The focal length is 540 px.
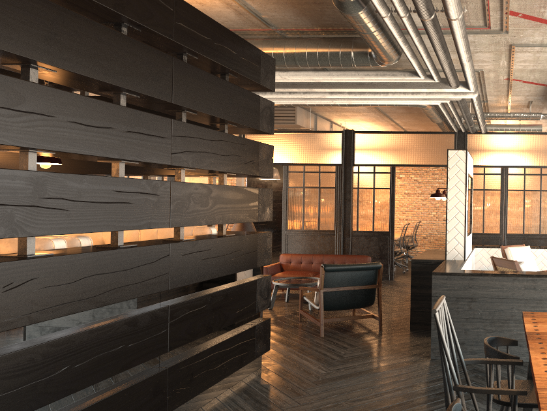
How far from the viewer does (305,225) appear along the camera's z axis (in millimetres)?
11038

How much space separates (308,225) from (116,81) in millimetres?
7878

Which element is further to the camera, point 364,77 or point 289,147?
point 289,147

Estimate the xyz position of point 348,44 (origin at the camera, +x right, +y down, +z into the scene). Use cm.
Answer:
(66, -148, 507)

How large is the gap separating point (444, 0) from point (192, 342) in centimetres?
282

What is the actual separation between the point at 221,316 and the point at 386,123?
7445 millimetres

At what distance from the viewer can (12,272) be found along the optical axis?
9.17 ft

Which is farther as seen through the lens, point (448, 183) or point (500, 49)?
point (448, 183)

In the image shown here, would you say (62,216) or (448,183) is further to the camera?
(448,183)

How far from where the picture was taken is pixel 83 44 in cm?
313

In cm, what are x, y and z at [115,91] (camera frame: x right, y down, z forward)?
(-82, -64, 350)

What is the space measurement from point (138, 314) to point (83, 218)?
703 millimetres

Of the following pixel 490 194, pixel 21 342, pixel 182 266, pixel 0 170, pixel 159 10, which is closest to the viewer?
pixel 0 170

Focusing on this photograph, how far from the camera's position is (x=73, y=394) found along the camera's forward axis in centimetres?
320

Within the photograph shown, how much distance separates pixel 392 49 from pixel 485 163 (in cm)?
481

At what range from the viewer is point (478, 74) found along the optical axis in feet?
20.8

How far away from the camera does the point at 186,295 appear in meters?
4.07

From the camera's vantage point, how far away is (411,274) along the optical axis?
20.3 feet

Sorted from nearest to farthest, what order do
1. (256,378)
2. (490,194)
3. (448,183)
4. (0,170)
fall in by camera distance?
1. (0,170)
2. (256,378)
3. (448,183)
4. (490,194)

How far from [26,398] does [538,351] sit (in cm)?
227

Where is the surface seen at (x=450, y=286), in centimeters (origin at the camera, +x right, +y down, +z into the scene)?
(159, 76, 488)

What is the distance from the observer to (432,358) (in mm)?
4948

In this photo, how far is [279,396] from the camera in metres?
4.32
